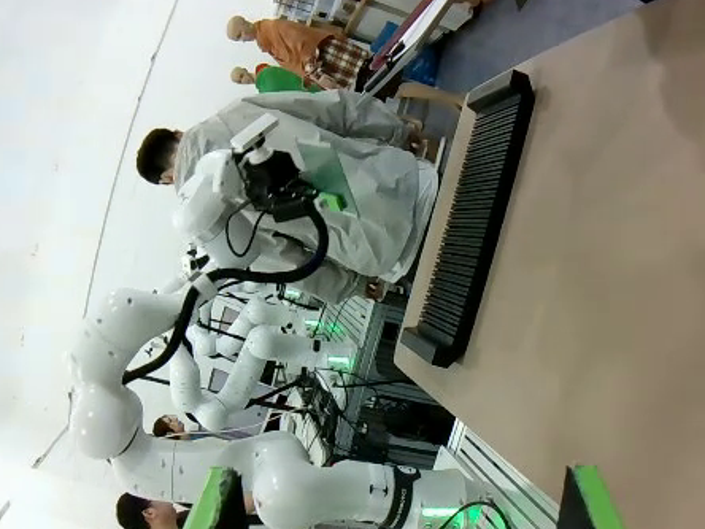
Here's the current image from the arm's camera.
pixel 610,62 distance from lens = 0.66 meters.
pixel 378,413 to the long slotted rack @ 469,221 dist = 1.74 meters.
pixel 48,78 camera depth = 4.30 meters.
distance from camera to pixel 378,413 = 2.50 meters.
